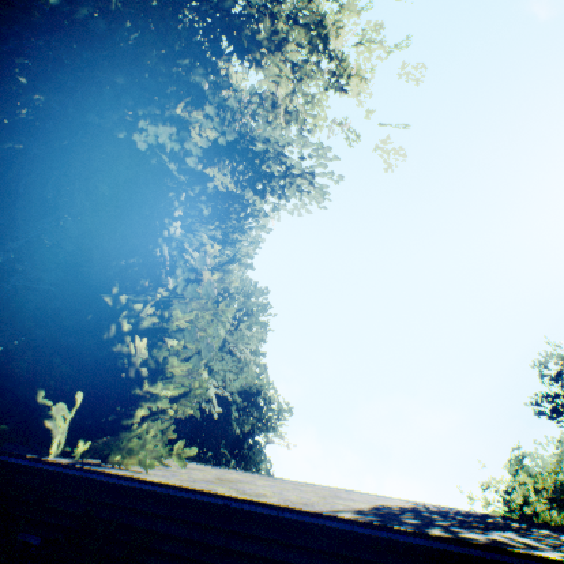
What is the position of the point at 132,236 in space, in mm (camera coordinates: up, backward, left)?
(1155, -10597, 3783)

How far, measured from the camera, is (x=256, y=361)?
26.6m

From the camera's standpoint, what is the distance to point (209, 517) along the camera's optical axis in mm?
7708

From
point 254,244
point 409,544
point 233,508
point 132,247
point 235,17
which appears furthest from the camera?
point 254,244

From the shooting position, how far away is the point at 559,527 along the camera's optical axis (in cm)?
1117

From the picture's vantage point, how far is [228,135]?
29.4 ft

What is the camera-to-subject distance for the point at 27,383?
9.83 meters

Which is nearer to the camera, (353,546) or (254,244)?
(353,546)

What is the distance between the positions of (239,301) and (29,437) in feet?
43.2

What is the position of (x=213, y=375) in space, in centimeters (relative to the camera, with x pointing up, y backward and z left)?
(-422, -2015, 323)

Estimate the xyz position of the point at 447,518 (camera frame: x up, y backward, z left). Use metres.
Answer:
(-4.27, -8.75, -2.95)

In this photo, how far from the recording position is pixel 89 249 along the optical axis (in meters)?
10.9

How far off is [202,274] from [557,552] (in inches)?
419

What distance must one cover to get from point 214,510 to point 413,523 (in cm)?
311

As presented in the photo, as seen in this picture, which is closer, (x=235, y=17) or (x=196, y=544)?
(x=196, y=544)

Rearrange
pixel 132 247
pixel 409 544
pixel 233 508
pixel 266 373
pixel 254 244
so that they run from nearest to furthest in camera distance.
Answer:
pixel 409 544 → pixel 233 508 → pixel 132 247 → pixel 254 244 → pixel 266 373

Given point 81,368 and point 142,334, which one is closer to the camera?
point 81,368

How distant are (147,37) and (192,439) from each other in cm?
1976

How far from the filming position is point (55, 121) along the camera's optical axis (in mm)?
9177

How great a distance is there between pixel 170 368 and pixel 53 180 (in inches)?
236

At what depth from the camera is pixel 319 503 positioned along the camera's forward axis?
755 centimetres

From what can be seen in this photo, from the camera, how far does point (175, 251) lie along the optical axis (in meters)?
11.1

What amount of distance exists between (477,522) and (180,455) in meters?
6.27
